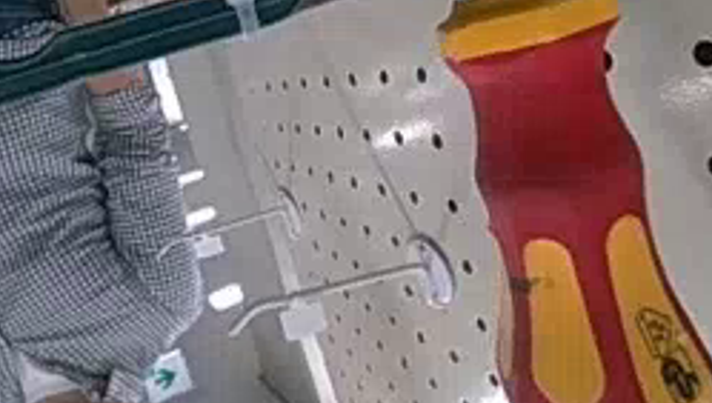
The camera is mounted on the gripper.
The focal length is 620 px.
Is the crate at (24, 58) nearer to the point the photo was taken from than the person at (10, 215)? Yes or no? yes
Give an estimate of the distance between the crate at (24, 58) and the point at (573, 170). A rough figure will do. approx 12 centimeters
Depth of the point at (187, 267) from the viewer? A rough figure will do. It's about 89 centimeters away.
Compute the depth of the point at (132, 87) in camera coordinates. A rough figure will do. About 86 centimeters.
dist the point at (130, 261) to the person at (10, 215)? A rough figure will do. Just about 17 centimeters.
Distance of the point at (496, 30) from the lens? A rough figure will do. It's 8 centimeters away.
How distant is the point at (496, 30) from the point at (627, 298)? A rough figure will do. The distance is about 4 centimeters.
